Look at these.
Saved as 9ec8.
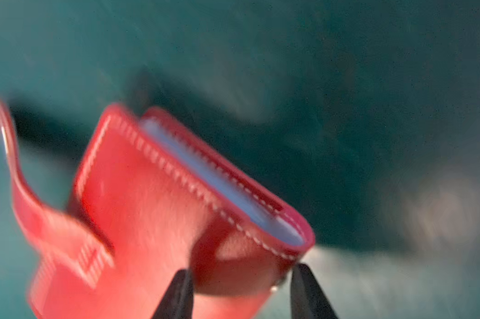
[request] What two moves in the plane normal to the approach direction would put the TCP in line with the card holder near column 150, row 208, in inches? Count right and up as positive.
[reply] (-1.1, +0.9)
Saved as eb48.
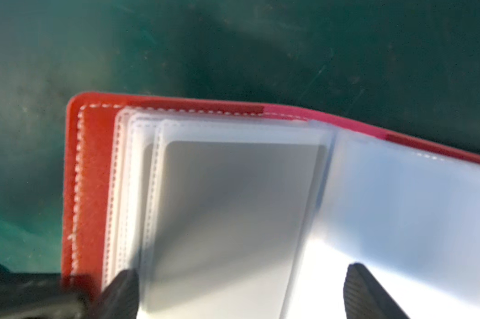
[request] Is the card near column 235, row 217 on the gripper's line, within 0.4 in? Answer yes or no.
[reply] no
